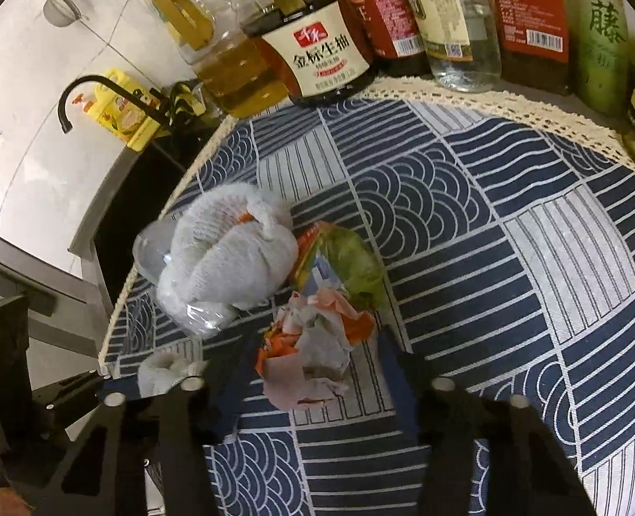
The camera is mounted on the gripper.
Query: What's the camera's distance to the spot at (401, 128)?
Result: Its depth is about 18.4 centimetres.
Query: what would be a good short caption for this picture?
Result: crumpled wrappers on a patterned cloth
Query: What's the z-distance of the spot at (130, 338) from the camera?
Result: Depth: 24.2 centimetres.
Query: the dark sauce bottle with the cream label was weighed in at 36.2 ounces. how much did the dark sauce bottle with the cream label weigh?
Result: it weighed 36.2 ounces.
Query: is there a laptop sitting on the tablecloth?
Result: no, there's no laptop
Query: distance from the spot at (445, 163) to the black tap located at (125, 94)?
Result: Estimated: 66.1 centimetres.
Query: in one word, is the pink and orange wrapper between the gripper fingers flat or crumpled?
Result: crumpled
